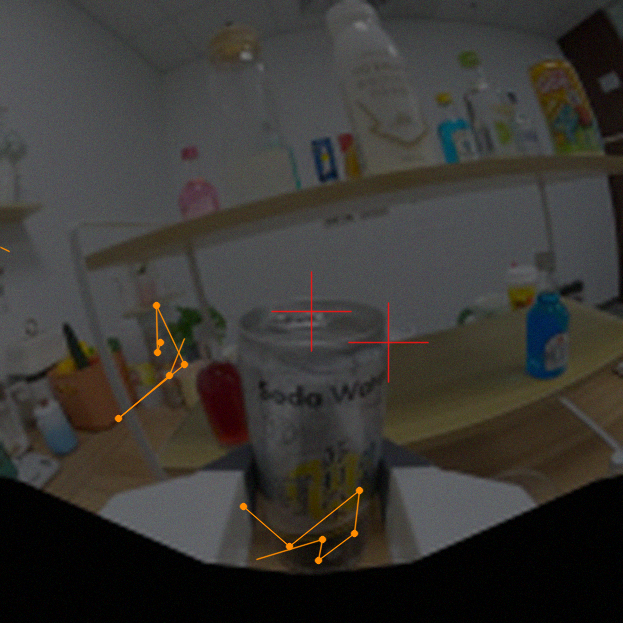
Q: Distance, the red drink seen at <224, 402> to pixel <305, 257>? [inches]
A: 71.8 inches.
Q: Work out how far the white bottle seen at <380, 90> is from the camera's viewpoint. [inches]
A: 6.4 inches.
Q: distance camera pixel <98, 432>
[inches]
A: 22.8 inches.
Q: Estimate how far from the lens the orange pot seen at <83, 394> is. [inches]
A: 21.7 inches.
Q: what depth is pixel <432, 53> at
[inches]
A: 63.6 inches.
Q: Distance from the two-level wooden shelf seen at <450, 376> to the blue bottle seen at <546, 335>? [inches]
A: 3.8 inches.
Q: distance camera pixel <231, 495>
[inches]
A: 3.2 inches.
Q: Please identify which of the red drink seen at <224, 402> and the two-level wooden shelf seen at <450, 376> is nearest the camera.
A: The red drink.
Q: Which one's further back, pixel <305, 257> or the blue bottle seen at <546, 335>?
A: Pixel <305, 257>.
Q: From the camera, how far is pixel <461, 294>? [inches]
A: 79.5 inches.
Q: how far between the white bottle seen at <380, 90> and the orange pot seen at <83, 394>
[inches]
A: 28.9 inches.
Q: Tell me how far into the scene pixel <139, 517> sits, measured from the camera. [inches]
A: 2.4 inches.
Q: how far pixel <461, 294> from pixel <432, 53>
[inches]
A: 69.1 inches.
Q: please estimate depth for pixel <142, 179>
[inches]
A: 60.2 inches.
